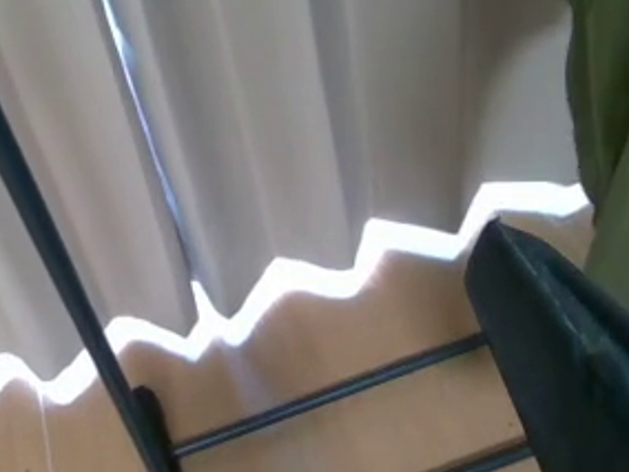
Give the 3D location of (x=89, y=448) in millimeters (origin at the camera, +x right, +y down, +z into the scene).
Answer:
(-301, 289, 922)

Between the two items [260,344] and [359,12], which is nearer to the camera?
[359,12]

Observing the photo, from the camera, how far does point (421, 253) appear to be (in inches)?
42.85

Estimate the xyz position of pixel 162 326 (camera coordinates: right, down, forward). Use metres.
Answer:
(-0.211, 0.127, 0.983)

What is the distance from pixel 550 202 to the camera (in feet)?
3.663

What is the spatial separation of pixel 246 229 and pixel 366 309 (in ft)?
0.738

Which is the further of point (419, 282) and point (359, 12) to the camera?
point (419, 282)

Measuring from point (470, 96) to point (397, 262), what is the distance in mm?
273

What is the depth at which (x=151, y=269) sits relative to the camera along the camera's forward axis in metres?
0.907

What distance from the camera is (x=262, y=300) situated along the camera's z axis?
1.036 m

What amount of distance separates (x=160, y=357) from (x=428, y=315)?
0.376m

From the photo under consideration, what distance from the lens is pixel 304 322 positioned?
1.038m

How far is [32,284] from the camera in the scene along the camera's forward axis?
874mm

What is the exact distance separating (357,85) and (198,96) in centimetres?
18.5

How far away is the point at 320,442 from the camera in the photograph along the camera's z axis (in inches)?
36.08

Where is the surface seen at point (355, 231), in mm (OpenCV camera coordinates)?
(50, -5, 1004)

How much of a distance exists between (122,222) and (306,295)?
12.75 inches

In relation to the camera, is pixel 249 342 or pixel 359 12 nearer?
pixel 359 12

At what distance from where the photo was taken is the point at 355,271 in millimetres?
1058

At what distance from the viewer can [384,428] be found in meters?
0.925

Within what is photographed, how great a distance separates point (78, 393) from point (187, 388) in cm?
16.3
